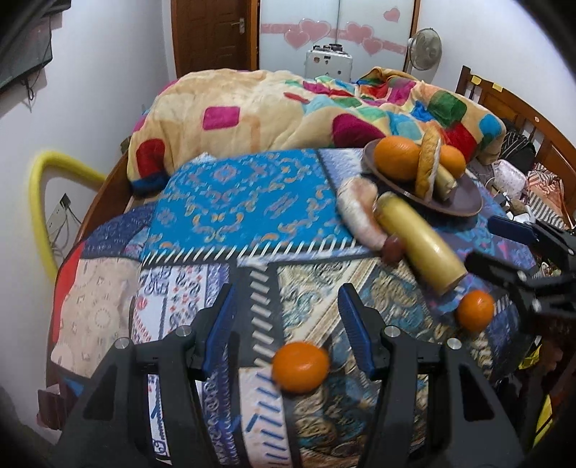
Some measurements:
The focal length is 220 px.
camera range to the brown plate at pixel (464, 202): 0.238 metres.
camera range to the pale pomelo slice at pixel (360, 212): 0.200 metres.
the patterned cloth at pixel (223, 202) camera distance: 0.236 metres.
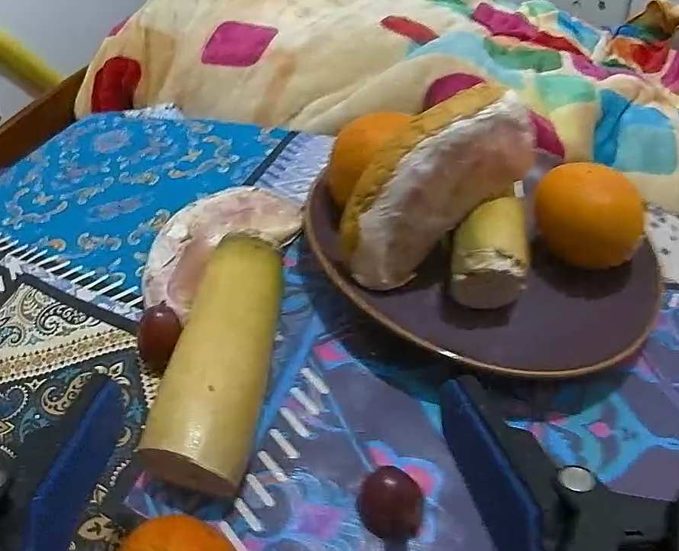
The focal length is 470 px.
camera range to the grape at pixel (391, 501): 0.140 metres.
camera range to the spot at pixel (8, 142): 0.535 metres.
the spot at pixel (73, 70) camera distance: 1.276 metres.
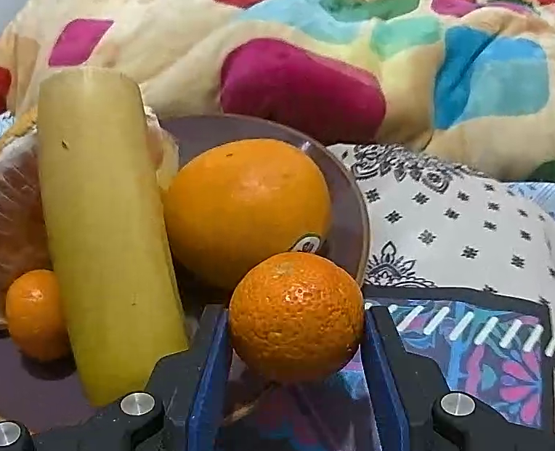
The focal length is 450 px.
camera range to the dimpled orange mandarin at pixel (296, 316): 0.104 metres.
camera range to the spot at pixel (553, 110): 0.348 metres.
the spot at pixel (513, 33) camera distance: 0.428 metres.
